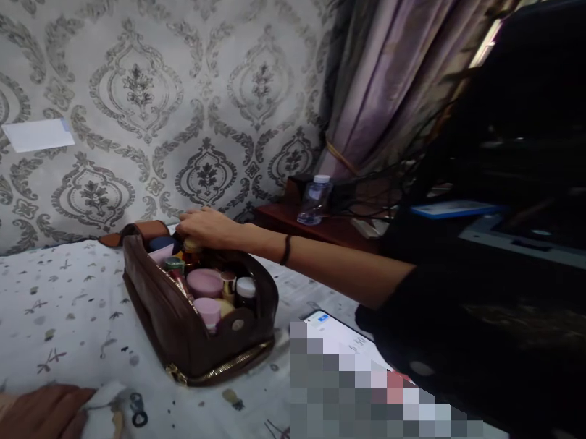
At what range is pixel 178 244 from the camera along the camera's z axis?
0.414 meters

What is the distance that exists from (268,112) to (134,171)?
0.465 m

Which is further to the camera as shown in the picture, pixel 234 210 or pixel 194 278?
pixel 234 210

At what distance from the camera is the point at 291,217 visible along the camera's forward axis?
79.7 centimetres

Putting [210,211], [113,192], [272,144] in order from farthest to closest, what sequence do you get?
[272,144]
[113,192]
[210,211]

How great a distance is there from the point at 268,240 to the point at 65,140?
1.659ft

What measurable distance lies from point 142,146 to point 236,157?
31.0 cm

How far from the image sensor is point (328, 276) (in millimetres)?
280

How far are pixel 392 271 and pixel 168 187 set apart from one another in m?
0.546

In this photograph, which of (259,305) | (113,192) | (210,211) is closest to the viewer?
(259,305)

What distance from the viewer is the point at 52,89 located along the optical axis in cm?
27.9

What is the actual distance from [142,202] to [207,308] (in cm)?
46.6

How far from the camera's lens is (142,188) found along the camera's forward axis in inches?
21.18

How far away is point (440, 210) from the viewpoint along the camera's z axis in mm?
594

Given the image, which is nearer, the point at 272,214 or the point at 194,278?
the point at 194,278

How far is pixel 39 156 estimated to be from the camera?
1.025 feet

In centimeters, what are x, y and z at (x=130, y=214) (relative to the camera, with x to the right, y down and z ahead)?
(-42.7, -1.1, 55.4)

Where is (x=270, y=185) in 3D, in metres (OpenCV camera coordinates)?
(-0.069, -0.162, 0.919)

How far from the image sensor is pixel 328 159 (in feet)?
3.282

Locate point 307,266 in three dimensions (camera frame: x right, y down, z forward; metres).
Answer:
(0.012, 0.066, 0.289)

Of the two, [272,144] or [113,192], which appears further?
[272,144]

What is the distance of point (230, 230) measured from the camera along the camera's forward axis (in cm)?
32.6

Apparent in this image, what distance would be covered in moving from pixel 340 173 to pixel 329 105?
307mm
